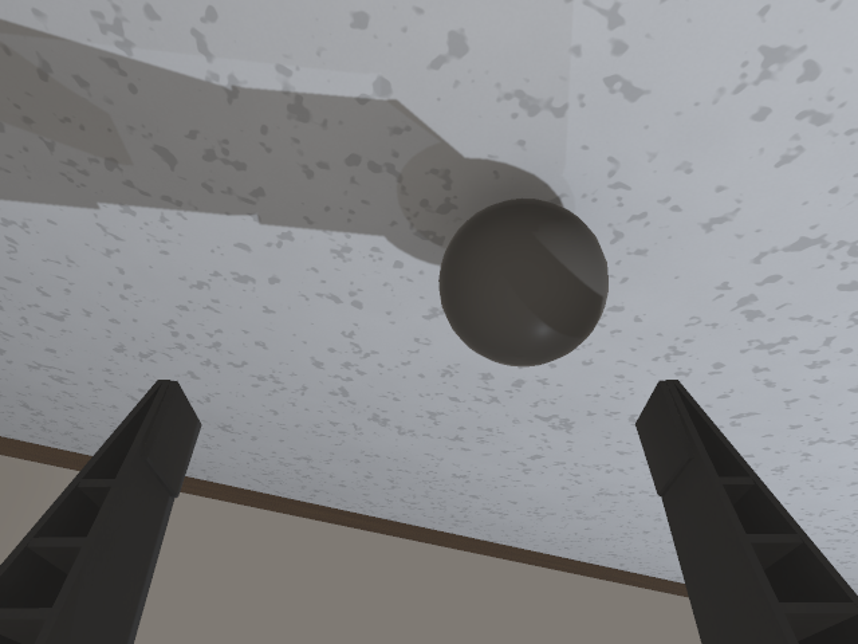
if the hand moves 7 inches straight ahead, does it still fall short of the spot at (602, 431) -> Nope
What is the remaining forward travel for the fingers to reach the ball seen at (523, 282)? Tell me briefly. -> 0.8 inches forward.
remaining fingertip advance to the spot at (453, 192)? Tell me briefly. -> Around 2.3 inches to go.
Which side of the fingers is the ball seen at (523, 282) on, and how far over? Tell me briefly. -> 0.9 inches right, roughly.
Which way, and how far, should the hand shift sideways to be centered on the spot at (534, 168)? Tell me briefly. -> 1.2 inches right, roughly.
How far across, left or right, is the spot at (453, 192) from the jaws? Tell me briefly. -> Estimate: 0.4 inches right.
